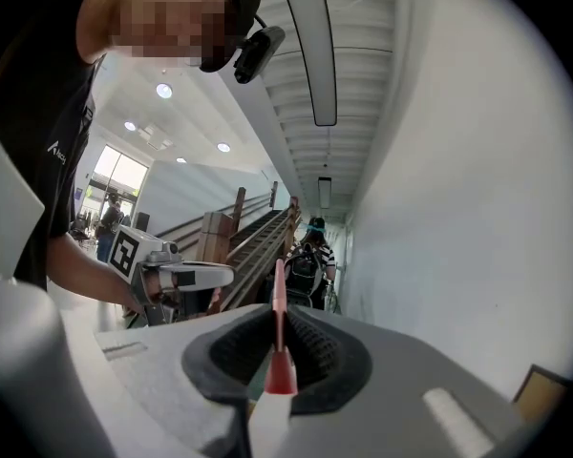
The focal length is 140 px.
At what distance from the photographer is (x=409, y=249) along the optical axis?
78.0 cm

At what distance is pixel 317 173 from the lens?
262.6 cm

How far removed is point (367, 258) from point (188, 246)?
2.867 meters

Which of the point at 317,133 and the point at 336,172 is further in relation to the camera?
the point at 336,172

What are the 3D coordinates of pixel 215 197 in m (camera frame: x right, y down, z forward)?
(-1.563, -0.719, 2.939)

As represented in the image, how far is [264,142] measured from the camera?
5.733 feet

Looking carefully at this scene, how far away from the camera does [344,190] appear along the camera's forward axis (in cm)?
307.9

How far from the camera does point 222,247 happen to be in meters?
0.964

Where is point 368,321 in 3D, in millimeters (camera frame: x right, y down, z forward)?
(886, 974, 1268)

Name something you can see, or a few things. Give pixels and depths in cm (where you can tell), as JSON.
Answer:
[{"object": "backpack", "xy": [308, 263], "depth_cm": 122.5}, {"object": "wooden staircase", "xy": [252, 239]}, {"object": "pencil", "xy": [277, 304]}]

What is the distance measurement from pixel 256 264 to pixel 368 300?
1.400m

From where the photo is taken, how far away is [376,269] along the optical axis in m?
1.342

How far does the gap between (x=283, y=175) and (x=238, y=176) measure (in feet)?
6.226

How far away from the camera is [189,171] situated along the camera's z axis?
2.168 meters

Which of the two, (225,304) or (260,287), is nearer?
(225,304)

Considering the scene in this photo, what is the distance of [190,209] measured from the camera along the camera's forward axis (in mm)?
2288

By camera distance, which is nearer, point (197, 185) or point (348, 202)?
point (197, 185)

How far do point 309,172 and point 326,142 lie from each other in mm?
811
